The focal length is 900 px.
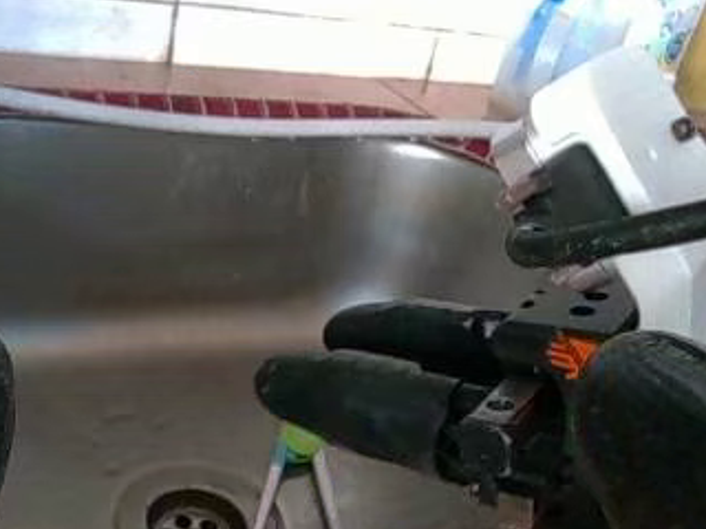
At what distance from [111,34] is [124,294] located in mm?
158

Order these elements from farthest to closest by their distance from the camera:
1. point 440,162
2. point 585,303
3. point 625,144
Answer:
point 440,162
point 585,303
point 625,144

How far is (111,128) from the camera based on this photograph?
45.9 centimetres

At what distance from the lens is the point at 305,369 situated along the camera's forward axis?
24.4cm

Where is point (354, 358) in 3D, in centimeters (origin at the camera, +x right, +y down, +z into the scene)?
(0.0, 2.6, 24.2)

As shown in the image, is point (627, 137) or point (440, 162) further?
point (440, 162)

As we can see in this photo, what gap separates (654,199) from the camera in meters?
0.186

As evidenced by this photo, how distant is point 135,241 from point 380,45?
0.232 meters

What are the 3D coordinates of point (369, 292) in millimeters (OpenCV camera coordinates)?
(9, 18, 574)

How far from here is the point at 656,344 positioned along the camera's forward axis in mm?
97

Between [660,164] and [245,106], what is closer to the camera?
[660,164]

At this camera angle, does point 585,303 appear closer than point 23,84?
Yes

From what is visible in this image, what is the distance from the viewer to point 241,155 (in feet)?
1.648

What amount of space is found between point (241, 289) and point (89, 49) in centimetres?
17.3

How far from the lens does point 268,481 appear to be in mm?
464

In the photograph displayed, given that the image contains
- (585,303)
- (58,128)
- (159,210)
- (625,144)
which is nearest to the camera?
(625,144)

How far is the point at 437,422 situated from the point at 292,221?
0.336 m

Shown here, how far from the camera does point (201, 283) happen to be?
0.533m

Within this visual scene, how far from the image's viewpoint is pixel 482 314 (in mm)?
241

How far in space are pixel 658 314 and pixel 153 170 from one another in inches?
13.49

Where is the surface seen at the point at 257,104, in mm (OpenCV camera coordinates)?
(-57, -93, 519)

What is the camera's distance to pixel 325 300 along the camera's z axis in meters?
0.574

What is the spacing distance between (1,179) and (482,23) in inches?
14.36
